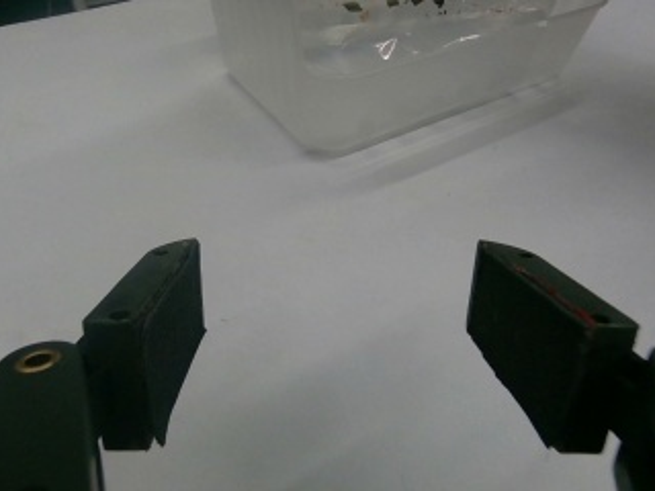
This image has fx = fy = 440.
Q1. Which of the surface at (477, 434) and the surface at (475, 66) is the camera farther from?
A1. the surface at (475, 66)

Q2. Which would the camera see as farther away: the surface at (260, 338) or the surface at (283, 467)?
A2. the surface at (260, 338)

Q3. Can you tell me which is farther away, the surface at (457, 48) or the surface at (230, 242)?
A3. the surface at (457, 48)

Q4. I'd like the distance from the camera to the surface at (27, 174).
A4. 21.8 centimeters

